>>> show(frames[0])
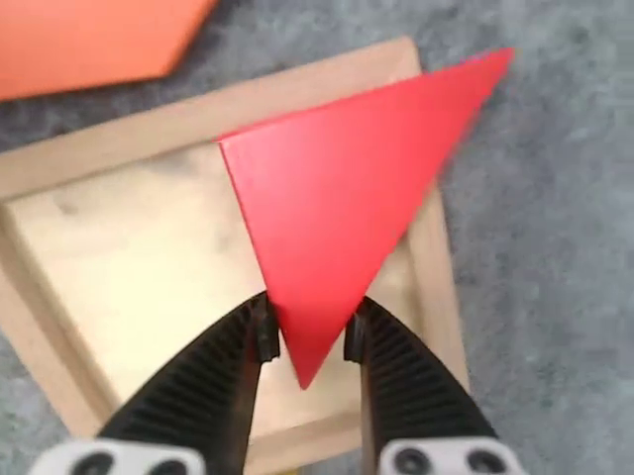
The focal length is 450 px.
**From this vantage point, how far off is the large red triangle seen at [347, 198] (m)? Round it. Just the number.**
0.12

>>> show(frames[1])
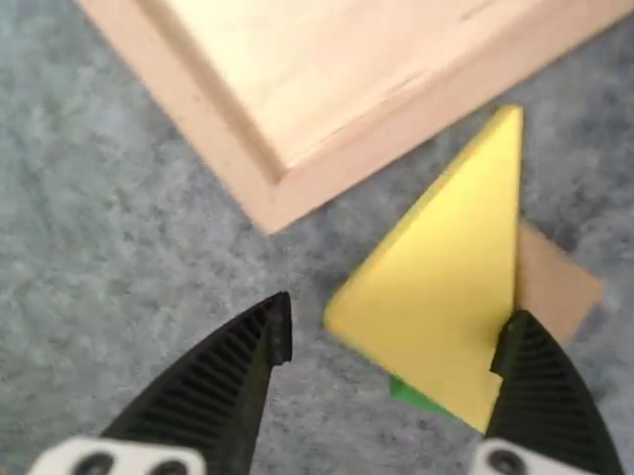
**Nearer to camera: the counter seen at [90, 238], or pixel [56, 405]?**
counter seen at [90, 238]

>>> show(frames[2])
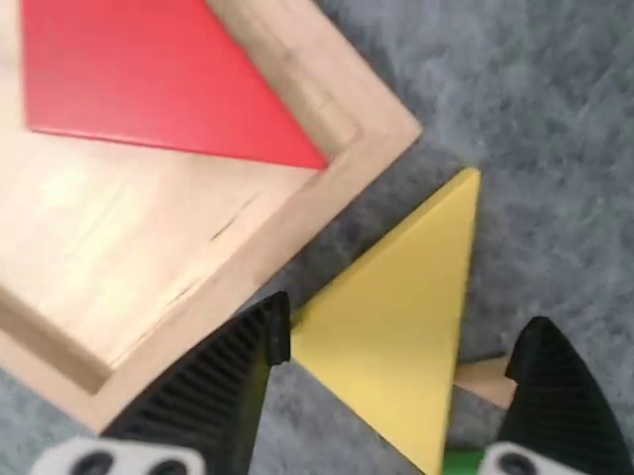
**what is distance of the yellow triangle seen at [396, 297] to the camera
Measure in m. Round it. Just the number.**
0.12

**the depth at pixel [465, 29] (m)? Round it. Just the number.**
0.11

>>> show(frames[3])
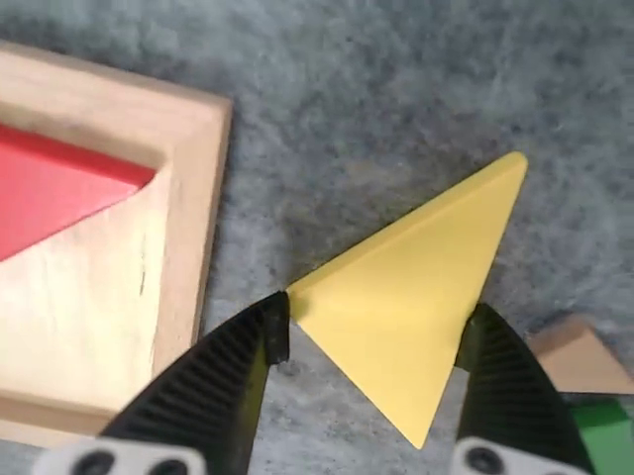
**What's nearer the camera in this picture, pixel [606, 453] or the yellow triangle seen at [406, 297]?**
yellow triangle seen at [406, 297]

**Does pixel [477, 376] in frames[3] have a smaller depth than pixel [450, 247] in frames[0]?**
yes

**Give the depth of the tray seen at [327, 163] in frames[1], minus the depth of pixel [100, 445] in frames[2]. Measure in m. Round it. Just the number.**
0.04

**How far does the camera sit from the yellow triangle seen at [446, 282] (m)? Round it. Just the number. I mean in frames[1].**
0.11

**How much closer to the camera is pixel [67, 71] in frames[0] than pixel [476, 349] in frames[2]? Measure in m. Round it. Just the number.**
0.03

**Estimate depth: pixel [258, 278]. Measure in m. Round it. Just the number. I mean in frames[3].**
0.12

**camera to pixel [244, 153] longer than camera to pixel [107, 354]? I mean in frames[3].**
no

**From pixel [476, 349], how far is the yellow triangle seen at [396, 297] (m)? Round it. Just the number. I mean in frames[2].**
0.03

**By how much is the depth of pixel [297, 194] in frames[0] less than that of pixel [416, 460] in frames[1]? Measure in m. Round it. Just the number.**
0.04

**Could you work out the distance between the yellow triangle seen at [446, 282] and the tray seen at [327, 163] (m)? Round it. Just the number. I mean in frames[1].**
0.04

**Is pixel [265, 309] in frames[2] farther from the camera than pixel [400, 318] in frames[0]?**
no

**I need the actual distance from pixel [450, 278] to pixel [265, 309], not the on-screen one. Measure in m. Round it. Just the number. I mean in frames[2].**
0.05

